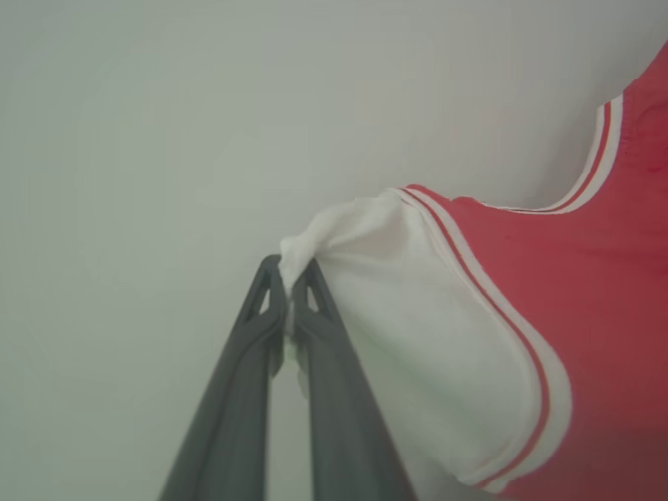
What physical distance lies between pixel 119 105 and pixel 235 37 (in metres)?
0.082

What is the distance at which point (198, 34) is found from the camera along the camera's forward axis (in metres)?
0.209

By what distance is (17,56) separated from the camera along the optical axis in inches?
7.30

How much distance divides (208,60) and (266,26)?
4.2 centimetres

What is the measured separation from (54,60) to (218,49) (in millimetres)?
96

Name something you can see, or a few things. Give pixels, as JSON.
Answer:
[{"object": "white sleeve", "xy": [426, 339]}, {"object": "garment", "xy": [647, 317]}, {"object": "curved neckline", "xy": [599, 154]}, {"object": "plain pale backdrop", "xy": [57, 170]}]

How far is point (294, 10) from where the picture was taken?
0.221m

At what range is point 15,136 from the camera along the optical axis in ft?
0.631

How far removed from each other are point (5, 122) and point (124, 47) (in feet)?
0.271

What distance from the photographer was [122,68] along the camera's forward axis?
202mm

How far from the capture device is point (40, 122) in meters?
0.195

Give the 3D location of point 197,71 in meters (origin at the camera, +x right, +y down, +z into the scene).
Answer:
(-0.084, -0.111, 0.213)

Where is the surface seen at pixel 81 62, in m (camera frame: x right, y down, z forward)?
(-0.149, -0.111, 0.196)

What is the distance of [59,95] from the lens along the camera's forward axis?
0.195 metres

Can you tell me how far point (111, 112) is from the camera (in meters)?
0.205
